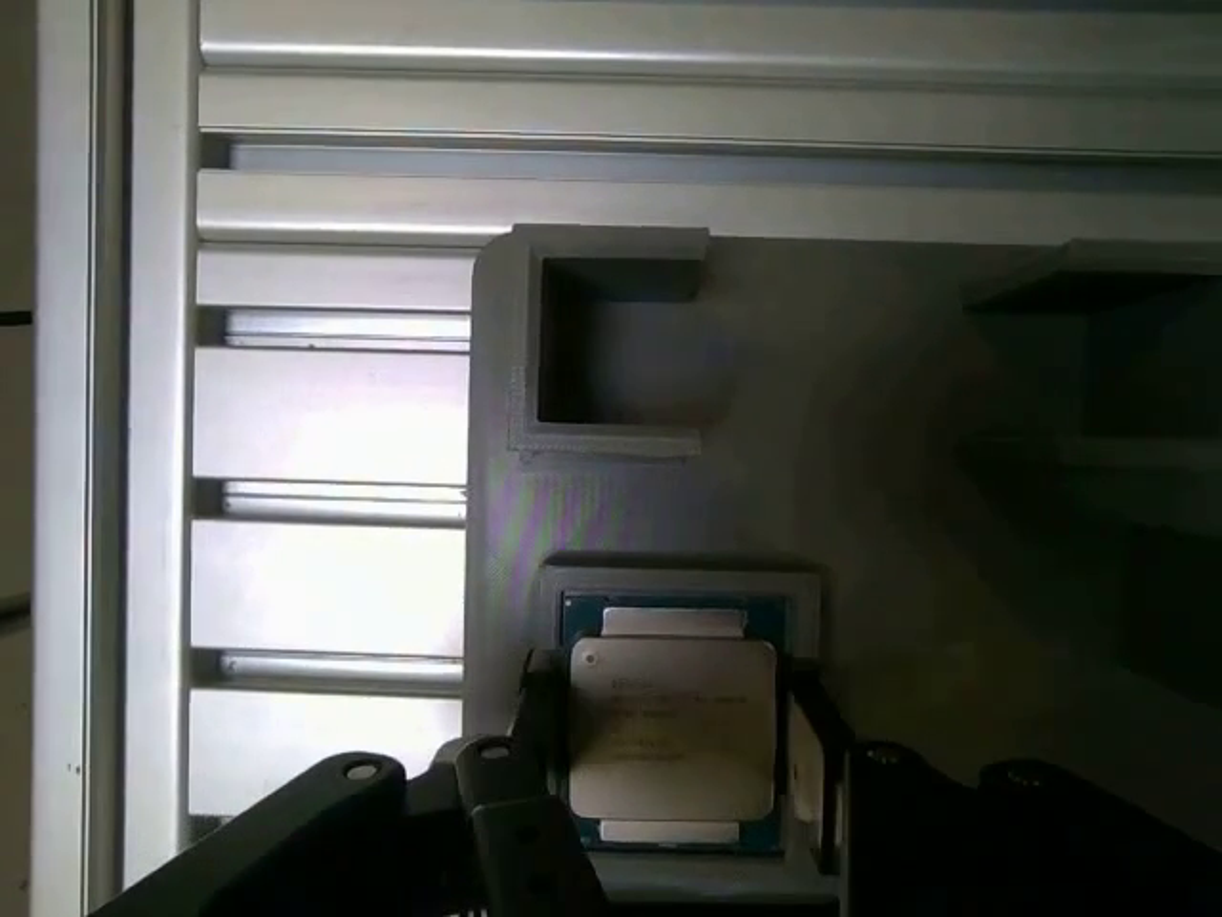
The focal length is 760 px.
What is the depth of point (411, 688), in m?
0.175
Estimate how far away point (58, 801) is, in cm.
17.4
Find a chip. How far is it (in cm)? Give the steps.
Location: (674, 723)
Edges: (572, 727), (776, 732)
Apparent span = sqrt((776 - 572)^2 + (732 - 727)^2) = 204 px
Actual span ≈ 4.2 cm
Distance = focal length * actual span / apparent span = 760 * 4.2 / 204 = 15.6 cm
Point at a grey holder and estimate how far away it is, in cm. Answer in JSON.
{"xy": [900, 419], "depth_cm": 16.4}
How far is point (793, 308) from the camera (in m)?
0.164
